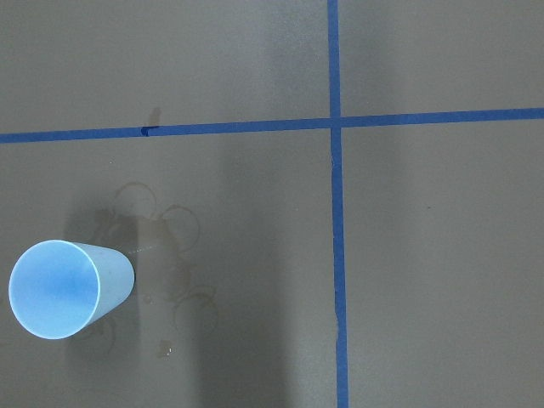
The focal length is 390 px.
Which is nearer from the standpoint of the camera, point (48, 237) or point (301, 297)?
point (301, 297)

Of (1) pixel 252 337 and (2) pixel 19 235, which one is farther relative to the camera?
(2) pixel 19 235

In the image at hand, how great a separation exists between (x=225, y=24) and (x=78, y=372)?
37.5cm

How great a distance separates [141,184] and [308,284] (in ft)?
0.63

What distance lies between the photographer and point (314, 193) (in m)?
0.37

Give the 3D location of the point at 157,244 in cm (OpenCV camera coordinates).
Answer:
(-11.2, 4.1, 38.5)

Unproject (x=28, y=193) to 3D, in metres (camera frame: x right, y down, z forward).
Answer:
(-0.251, -0.009, 0.402)

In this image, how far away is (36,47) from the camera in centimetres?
41.1

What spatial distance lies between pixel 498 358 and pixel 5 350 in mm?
474

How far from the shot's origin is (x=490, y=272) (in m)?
0.35

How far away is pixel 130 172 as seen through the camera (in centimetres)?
39.2

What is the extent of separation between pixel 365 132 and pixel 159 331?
0.28 m

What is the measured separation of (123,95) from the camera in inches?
15.65

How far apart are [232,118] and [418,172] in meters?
0.18

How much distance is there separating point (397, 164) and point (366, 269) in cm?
10.2

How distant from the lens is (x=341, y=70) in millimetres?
377

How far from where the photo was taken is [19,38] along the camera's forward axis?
1.356 feet

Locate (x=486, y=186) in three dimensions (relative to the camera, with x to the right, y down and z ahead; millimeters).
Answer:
(195, -15, 357)

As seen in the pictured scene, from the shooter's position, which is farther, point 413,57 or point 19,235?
point 19,235

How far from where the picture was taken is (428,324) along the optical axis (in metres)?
0.35

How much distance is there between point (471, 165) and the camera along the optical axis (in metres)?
0.36
